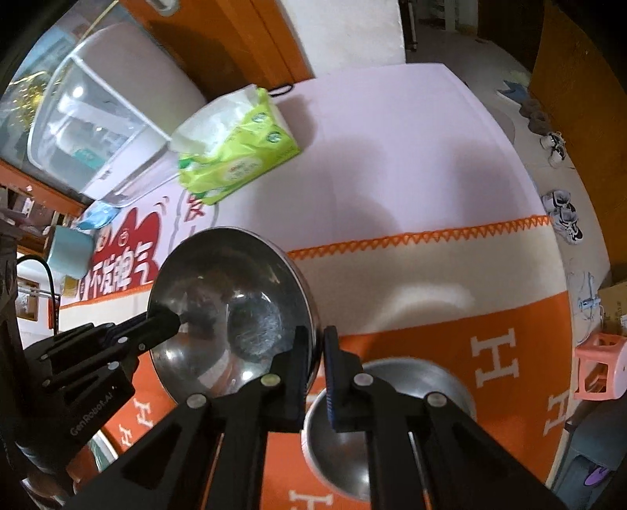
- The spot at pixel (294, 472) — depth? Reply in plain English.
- Somewhere near 17.3 centimetres.
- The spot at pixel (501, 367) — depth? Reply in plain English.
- Somewhere near 14.6 centimetres.
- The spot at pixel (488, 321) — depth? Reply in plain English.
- Somewhere near 16.0 centimetres.
